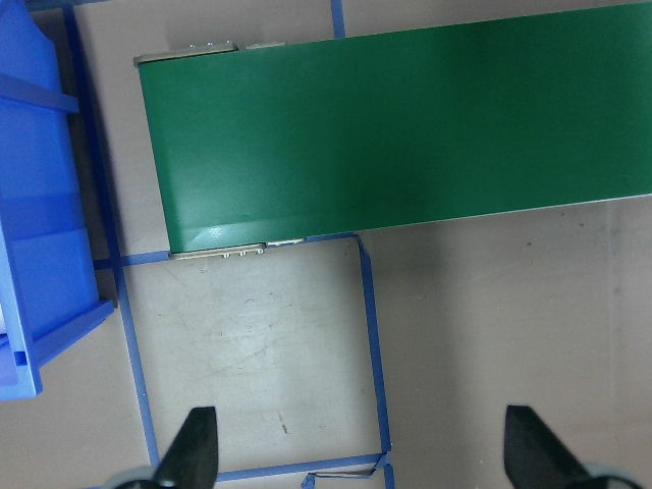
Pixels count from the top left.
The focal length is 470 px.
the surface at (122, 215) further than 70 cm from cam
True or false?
false
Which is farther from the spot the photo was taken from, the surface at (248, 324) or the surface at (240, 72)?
surface at (248, 324)
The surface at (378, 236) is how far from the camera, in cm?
45.8
